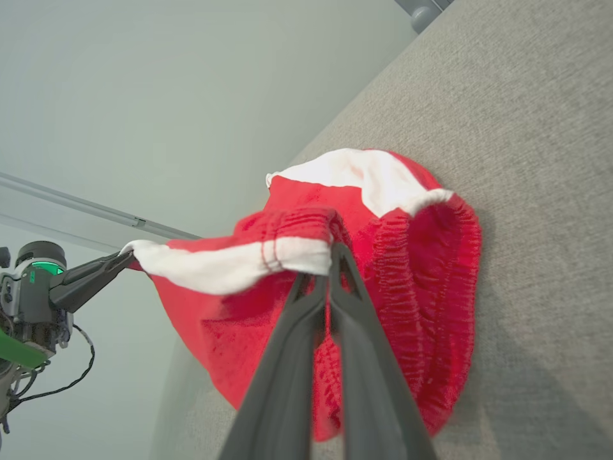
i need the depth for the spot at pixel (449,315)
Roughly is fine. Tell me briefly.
Its depth is about 5 inches.

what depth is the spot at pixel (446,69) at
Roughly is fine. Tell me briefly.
It's roughly 8 inches from the lens.

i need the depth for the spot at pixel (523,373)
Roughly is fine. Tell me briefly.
4 inches or so.

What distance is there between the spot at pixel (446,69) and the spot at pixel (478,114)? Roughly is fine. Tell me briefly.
That's roughly 2 inches.

